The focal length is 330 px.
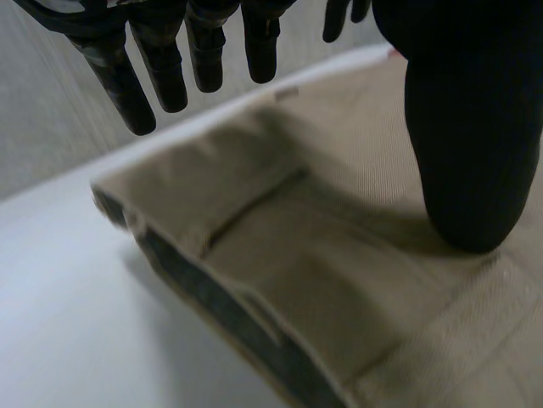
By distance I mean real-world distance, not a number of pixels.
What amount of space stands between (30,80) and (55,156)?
116mm

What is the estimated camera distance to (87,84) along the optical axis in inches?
21.17

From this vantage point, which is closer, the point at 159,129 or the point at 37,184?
the point at 37,184

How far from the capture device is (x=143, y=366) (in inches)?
9.72

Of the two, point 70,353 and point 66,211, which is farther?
point 66,211

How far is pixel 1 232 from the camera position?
1.350 ft

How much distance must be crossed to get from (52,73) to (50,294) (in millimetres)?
369

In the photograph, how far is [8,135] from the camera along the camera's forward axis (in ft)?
1.622

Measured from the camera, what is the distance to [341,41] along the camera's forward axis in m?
0.819

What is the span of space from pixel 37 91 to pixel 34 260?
0.958 ft

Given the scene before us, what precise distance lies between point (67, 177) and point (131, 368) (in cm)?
40.1

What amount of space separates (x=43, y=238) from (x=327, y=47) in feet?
2.342

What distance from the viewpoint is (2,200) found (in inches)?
19.97

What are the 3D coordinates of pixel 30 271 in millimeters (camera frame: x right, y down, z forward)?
(-253, 67, 344)

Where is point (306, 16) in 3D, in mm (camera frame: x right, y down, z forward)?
(77, -428, 744)

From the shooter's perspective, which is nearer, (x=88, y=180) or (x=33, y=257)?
(x=33, y=257)

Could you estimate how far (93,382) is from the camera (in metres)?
0.242

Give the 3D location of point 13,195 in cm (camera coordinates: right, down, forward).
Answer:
(-40.3, -1.7, 51.5)

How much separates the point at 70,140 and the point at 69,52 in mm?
136

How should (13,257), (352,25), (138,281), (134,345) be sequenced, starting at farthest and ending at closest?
1. (352,25)
2. (13,257)
3. (138,281)
4. (134,345)

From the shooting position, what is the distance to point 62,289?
1.046ft

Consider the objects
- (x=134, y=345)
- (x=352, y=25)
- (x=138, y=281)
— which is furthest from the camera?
(x=352, y=25)

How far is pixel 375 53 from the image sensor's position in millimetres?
738
